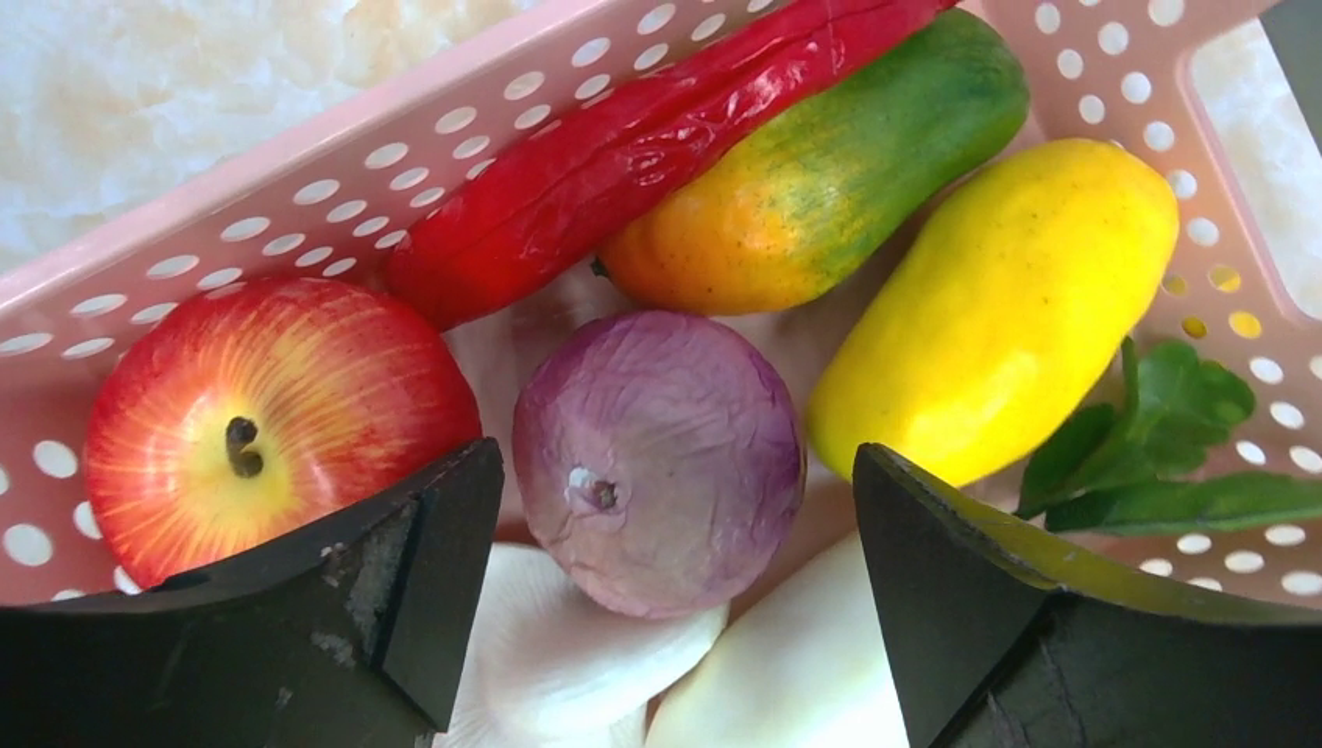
the purple onion span across (centimeters): 7
the purple onion range from camera (centimeters): 14
the pink basket z distance from camera (centimeters): 13
